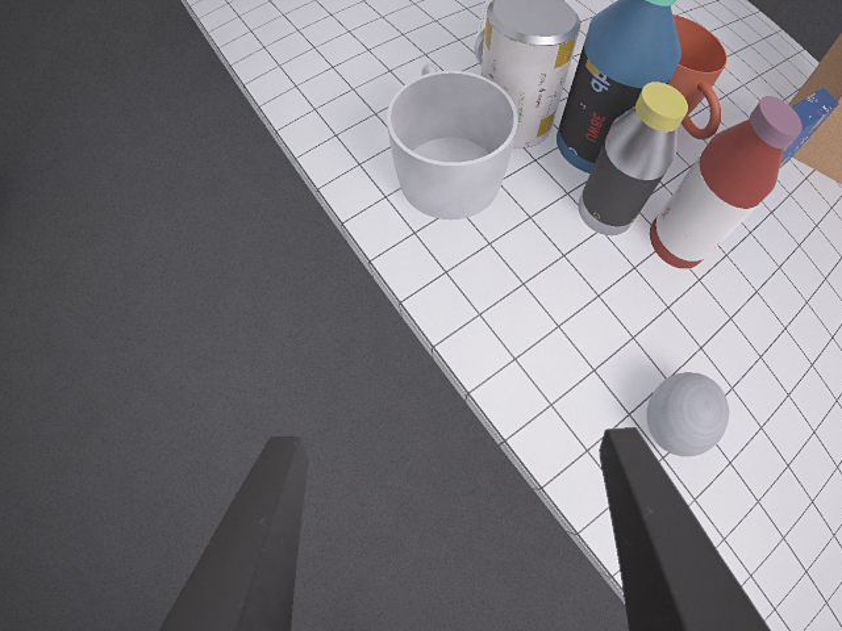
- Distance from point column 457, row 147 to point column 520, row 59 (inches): 4
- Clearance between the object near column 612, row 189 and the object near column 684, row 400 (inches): 5
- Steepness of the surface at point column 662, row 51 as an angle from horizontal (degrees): 60
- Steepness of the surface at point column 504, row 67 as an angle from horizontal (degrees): 90
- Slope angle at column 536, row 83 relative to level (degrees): 90
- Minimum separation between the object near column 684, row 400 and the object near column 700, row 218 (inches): 4
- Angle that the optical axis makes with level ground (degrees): 70
